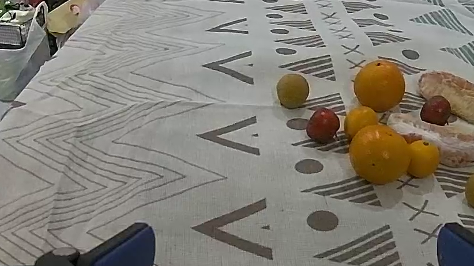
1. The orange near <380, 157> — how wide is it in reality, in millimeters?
39 millimeters
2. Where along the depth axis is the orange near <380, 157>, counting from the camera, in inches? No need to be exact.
10 inches
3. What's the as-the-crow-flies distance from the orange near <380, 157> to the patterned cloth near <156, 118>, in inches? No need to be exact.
6 inches
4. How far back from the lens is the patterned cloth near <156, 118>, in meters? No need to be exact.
0.30 meters
